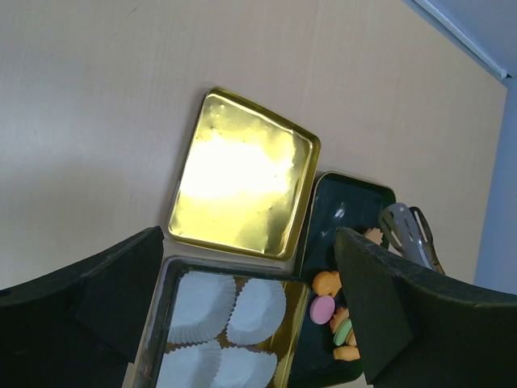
Suppose the gripper grabbed at its current spot and missed the pink cookie; from the camera's view, was the miss to the left or right of the pink cookie?
[A] left
[B] right
=> A
Which side of the gripper, from the camera's view, would an incorrect description put the pink cookie on, right or left?
[A] left
[B] right
=> A
